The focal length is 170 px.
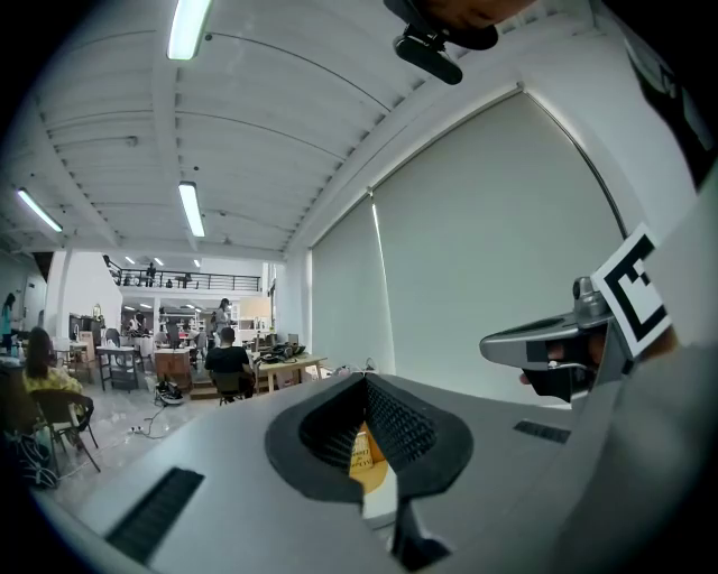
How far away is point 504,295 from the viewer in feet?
2.64

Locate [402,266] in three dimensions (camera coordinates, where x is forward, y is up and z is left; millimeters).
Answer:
(1393, 186, -340)

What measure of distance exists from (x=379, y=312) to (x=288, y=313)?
235.2 cm

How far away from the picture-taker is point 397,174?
4.647 feet

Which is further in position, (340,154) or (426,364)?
(340,154)

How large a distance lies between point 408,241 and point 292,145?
4.799ft

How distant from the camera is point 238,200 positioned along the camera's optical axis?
5.960 feet

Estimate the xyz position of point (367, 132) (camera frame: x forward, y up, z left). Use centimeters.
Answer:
(128.2, 148.9, -5.5)

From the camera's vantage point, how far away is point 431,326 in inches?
46.31

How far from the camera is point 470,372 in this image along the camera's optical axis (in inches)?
36.45

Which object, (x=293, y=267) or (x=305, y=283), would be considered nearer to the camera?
(x=305, y=283)

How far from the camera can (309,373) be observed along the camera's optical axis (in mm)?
2425

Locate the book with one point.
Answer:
[362, 451]

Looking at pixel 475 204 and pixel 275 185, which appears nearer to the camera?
pixel 475 204

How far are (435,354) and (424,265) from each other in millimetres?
672

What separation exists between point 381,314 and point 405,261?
0.54 meters

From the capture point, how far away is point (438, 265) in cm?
114.5

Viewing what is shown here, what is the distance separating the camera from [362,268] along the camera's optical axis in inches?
70.63
